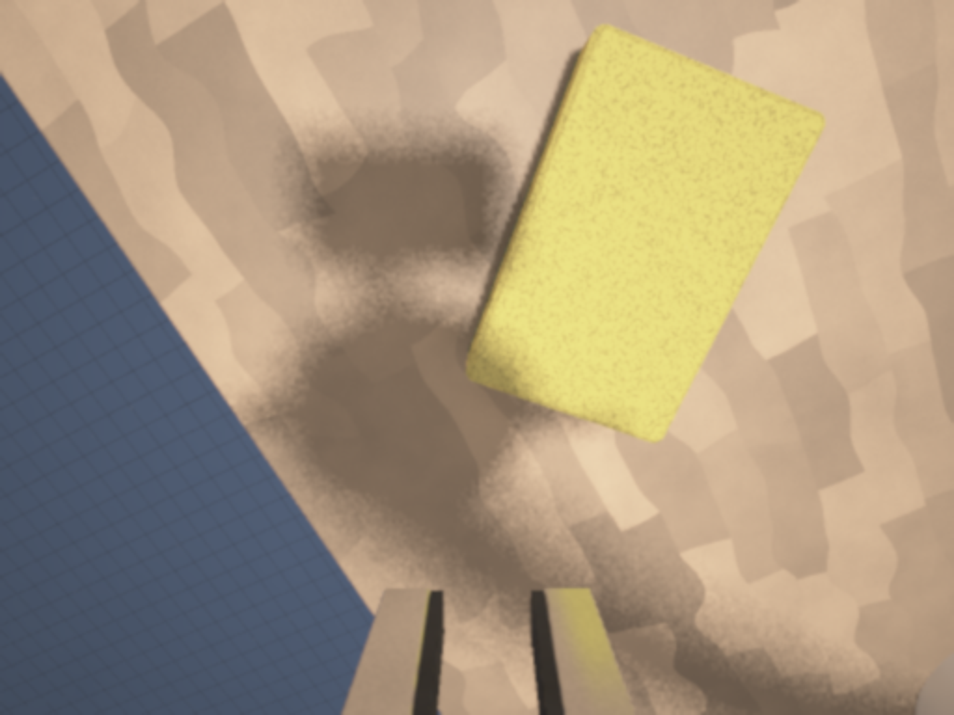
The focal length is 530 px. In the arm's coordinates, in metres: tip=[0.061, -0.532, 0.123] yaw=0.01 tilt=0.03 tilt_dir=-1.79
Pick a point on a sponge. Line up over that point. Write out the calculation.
Sponge: pixel (636, 233)
Going straight down, the gripper lands at: (487, 377)
Gap right in the picture ≈ 0.046 m
Gap up in the picture ≈ 0.056 m
Picture right, in the arm's axes = (cos(yaw), sin(yaw)) = (cos(0.01), sin(0.01)) = (1.000, 0.010)
Picture up, in the arm's axes = (-sin(yaw), cos(yaw)) = (-0.010, 1.000)
Move = gap right × picture right + gap up × picture up = 0.046 × (1.000, 0.010) + 0.056 × (-0.010, 1.000) = (0.045, 0.056) m
Target = tip + move = (0.061, -0.532) + (0.045, 0.056) = (0.106, -0.476) m
Length of the move = √(0.045² + 0.056²) = 0.072 m
Already lined up (within 0.02 m)? 0.072 ≥ 0.02, so no
